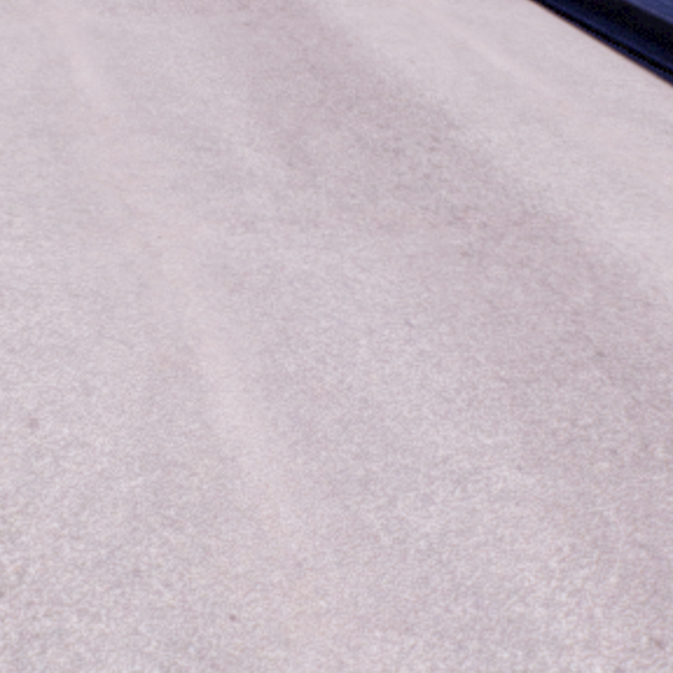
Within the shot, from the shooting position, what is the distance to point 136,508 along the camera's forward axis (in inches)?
109

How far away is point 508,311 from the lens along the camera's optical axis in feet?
13.7

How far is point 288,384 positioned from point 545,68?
499 centimetres

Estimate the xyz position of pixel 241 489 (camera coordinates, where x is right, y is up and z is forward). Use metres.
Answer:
(-0.39, -0.60, 2.94)

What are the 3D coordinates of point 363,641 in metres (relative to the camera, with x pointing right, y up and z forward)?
(0.07, -1.02, 2.58)

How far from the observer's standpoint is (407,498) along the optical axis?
10.1 feet

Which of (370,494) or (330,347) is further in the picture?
(330,347)

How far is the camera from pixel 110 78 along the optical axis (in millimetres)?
5601

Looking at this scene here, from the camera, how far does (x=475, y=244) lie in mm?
4635

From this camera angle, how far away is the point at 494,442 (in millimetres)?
3409

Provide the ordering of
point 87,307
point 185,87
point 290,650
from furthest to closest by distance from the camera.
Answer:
point 185,87
point 87,307
point 290,650

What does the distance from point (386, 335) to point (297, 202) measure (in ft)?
4.18

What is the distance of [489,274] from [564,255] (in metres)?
0.57

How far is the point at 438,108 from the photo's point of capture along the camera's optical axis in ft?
20.0

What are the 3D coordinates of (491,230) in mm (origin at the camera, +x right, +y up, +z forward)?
(910, 657, 4793)

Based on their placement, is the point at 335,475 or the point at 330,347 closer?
the point at 335,475

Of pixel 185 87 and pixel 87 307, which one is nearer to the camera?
pixel 87 307

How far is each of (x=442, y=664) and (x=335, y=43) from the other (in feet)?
18.8

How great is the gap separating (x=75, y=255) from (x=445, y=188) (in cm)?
250

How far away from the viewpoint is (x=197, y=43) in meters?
6.40

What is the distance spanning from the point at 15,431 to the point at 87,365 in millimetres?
478

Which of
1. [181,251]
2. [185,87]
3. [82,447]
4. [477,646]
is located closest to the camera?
[477,646]

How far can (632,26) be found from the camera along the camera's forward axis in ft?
27.0
